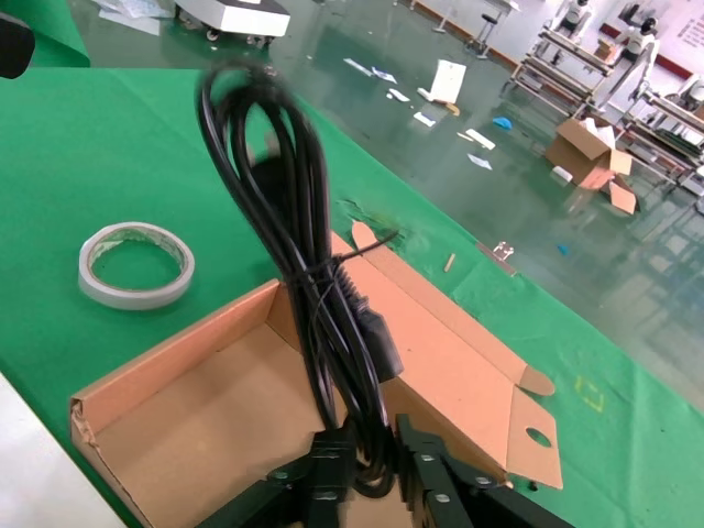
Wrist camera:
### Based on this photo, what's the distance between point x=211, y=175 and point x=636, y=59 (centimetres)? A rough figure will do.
about 722 centimetres

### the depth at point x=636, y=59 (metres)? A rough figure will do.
about 5.84 metres

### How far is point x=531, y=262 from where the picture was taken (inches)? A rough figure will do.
about 108 inches

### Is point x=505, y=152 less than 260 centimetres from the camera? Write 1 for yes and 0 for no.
0

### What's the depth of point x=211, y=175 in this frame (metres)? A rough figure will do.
about 0.52 metres

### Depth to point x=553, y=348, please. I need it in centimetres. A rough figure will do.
about 57 centimetres

